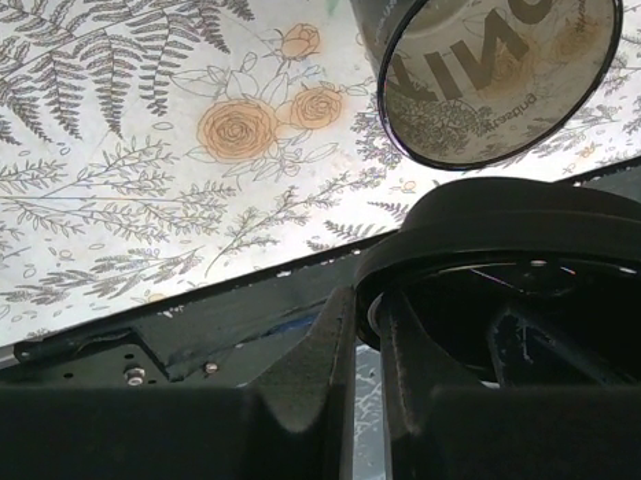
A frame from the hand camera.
Query: What's the distance from my viewpoint to the spot at pixel x=87, y=355? Answer in centimetres. Answer in JSON.
Result: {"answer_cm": 41.2}
Query: Please report the distance between the lens and the spot at pixel x=341, y=130. Answer in centimetres. Answer in JSON.
Result: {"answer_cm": 31.8}
Query: what depth is the spot at pixel x=519, y=285 at
Answer in centimetres. Answer in JSON.
Result: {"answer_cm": 15.3}
Query: Depth estimate for the spot at pixel x=371, y=121, please. Answer in centimetres. Answer in JSON.
Result: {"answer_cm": 31.9}
Query: Which is further off, the spot at pixel x=402, y=206 or the spot at pixel x=357, y=140? Answer in JSON.
Result: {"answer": "spot at pixel x=402, y=206"}
Query: Where along the depth axis is the spot at pixel x=192, y=209, counting from the camera? Answer in centimetres. Answer in JSON.
Result: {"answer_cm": 33.6}
